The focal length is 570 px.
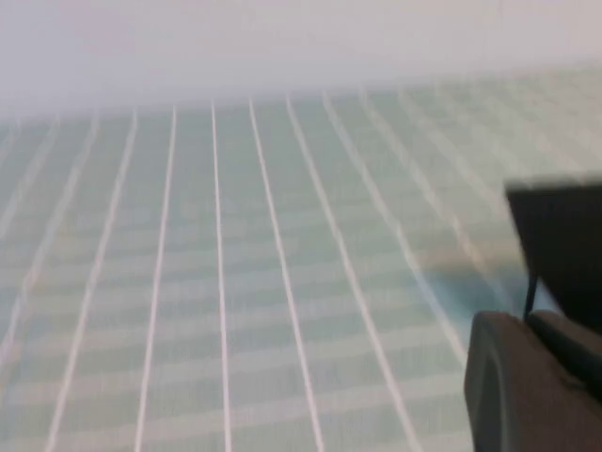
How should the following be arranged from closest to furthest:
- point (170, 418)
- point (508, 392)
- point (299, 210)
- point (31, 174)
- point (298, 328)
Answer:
point (508, 392) → point (170, 418) → point (298, 328) → point (299, 210) → point (31, 174)

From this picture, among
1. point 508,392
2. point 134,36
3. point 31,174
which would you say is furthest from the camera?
point 134,36

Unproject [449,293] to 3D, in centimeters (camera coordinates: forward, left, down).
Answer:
(39.2, -10.5, 4.1)

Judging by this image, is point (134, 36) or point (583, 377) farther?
point (134, 36)

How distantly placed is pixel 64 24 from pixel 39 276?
1.222 feet

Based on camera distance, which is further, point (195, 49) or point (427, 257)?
point (195, 49)

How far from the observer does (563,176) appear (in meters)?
0.518

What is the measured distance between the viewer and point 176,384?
0.338 meters

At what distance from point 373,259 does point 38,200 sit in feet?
1.091

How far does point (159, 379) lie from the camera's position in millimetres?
343

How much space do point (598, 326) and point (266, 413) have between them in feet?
0.614

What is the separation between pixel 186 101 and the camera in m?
0.745

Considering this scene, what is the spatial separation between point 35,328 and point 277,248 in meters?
0.182

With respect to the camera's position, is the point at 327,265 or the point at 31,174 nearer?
the point at 327,265

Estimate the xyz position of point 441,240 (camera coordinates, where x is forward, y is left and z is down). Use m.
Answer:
(0.447, -0.113, 0.005)

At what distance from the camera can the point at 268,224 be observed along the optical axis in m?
0.485

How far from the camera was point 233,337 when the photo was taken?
14.55 inches

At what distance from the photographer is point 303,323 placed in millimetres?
376

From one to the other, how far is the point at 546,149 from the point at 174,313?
0.400 metres

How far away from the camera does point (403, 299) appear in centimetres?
39.0

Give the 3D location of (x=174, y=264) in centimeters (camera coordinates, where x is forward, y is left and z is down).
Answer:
(44.4, 9.6, 2.3)

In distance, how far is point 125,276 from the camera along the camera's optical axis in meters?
0.435

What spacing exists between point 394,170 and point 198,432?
1.092ft
